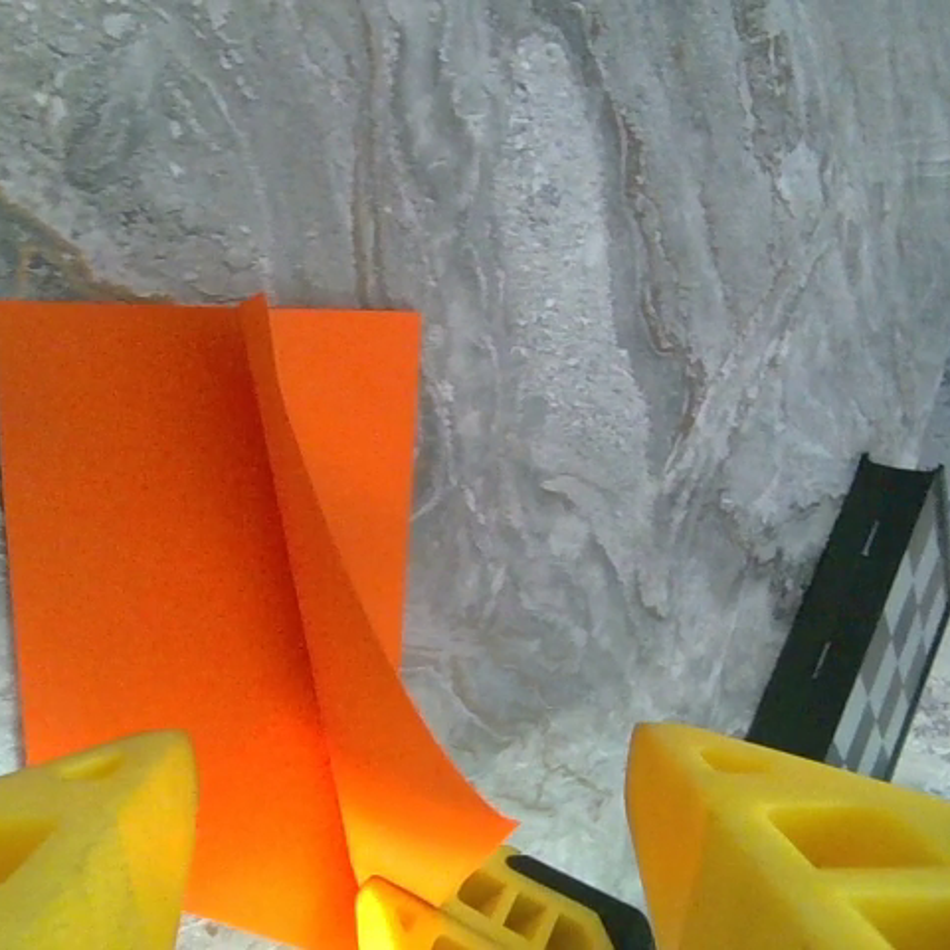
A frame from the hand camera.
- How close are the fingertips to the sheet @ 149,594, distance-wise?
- about 8.0 centimeters
